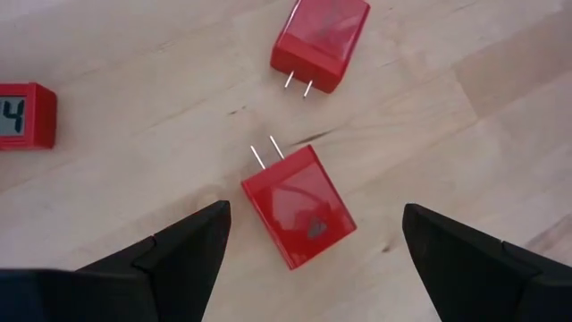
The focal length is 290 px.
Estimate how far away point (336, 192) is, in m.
0.163
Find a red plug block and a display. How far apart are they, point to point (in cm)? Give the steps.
Red plug block: at (298, 206), depth: about 15.9 cm
Display: at (25, 114), depth: about 15.4 cm
Difference in the image plane: about 15.5 cm
Depth difference = 15.9 - 15.4 = 0.5 cm
Straight-line distance = sqrt(difference in the image plane^2 + depth difference^2) = sqrt(15.5^2 + 0.5^2) = 15.5 cm
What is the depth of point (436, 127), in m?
0.210
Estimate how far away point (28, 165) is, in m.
0.162
